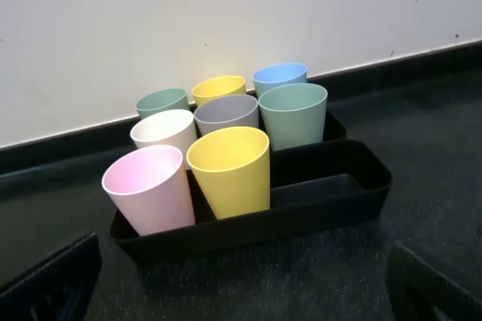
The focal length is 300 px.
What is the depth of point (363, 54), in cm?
49.9
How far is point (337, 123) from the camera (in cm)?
36.7
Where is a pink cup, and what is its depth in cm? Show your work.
Location: (152, 188)
Endpoints: (111, 199), (187, 182)
Apparent size = √((187 − 111)² + (199 − 182)²) = 78 px
Real size ≈ 6.6 cm
Distance from the camera = focal length × real size ÷ apparent size = 300 × 6.6 ÷ 78 = 25.4 cm
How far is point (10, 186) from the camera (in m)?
0.499
